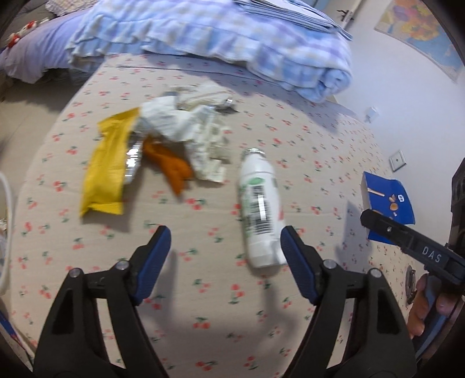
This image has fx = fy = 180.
[request] Going from the yellow wrapper seen at column 107, row 166 to the cherry-print bed cover seen at column 203, row 305, what are the camera-frame left/right, up/down and forward/back distances?
[reply] Right by 0.079 meters / down by 0.117 meters / back by 0.000 meters
[request] To bring the white drink bottle to the yellow wrapper seen at column 107, row 166, should the robot move it toward the left or the right side of the image?
[reply] Left
[request] Is the white drink bottle more than 0.09 meters wide?
[reply] No
